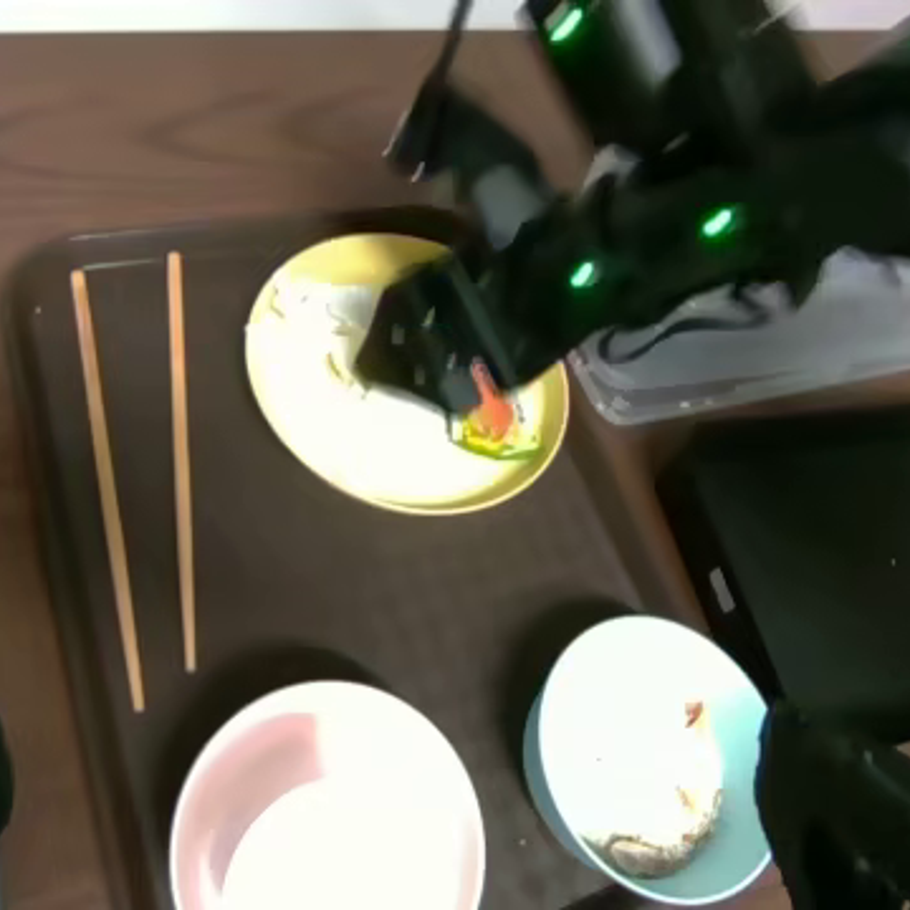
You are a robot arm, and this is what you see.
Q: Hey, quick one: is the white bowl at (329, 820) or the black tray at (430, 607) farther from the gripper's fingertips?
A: black tray
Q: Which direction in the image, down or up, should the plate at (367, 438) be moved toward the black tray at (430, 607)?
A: down
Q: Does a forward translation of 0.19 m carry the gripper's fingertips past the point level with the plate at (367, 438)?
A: no
